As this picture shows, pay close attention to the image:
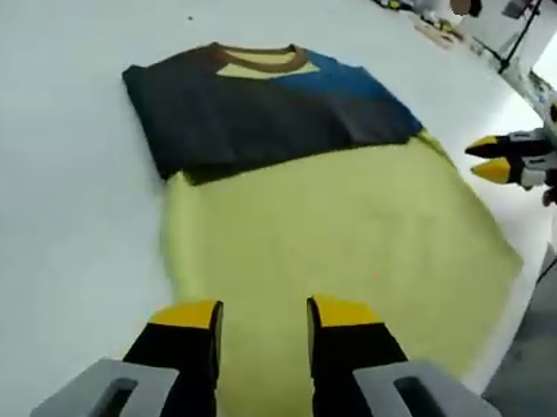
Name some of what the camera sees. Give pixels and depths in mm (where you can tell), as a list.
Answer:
- yellow template [346,240]: 212 mm
- folded garment [264,104]: 269 mm
- round white table [7,144]

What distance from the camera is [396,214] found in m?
0.243

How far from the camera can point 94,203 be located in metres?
0.164

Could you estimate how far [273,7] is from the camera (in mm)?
481

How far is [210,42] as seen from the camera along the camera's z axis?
321 millimetres

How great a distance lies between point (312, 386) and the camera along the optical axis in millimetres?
146

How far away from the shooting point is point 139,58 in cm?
26.0

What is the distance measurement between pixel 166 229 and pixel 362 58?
0.447 meters

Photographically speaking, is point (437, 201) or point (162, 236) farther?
point (437, 201)

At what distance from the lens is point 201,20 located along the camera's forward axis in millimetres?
354

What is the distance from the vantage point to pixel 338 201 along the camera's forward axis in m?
0.231

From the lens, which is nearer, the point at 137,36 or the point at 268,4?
the point at 137,36

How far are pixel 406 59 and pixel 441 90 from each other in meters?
0.115

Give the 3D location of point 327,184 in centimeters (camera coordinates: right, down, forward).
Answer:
(4.1, -1.9, 23.7)

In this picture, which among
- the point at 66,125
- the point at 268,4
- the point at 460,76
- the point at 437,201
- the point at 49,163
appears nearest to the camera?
the point at 49,163

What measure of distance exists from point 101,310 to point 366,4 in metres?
1.176

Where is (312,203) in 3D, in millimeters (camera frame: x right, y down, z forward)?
(27, -3, 221)

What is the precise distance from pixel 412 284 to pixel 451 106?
43.2cm
